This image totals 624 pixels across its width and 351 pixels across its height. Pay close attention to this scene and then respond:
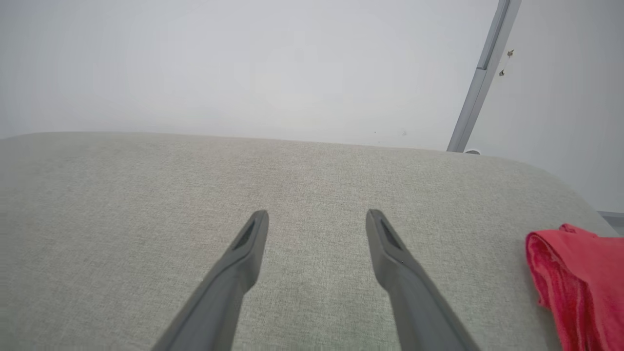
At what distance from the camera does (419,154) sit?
0.372 meters

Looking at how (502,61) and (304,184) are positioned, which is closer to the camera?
(304,184)

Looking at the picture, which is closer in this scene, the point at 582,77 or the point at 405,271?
the point at 405,271

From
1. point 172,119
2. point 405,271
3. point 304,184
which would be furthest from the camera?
point 172,119

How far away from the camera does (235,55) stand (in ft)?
1.618

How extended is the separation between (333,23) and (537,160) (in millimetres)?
583

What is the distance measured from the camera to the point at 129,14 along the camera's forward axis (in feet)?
1.511

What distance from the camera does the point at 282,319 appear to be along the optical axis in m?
0.174

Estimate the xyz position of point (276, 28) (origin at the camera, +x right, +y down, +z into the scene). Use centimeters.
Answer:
(-6.8, -27.5, 45.6)

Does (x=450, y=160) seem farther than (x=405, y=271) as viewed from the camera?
Yes

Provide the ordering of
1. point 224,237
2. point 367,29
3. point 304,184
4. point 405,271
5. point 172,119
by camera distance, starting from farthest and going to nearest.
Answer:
point 172,119 > point 367,29 > point 304,184 > point 224,237 > point 405,271

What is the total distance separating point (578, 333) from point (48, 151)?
0.679m

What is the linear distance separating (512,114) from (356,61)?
36.6 cm

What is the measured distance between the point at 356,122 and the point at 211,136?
0.309 meters

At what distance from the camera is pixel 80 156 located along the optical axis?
1.187 ft

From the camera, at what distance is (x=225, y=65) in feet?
1.658

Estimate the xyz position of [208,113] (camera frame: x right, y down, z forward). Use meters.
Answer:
(-0.244, -0.143, 0.573)

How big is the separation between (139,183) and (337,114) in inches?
15.50

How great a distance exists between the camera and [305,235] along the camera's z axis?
9.10 inches

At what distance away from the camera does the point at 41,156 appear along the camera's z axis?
1.221 feet

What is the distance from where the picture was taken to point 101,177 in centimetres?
31.1

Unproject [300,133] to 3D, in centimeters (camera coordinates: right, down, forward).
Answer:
(-2.7, -9.5, 58.0)

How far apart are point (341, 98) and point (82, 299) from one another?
494 millimetres
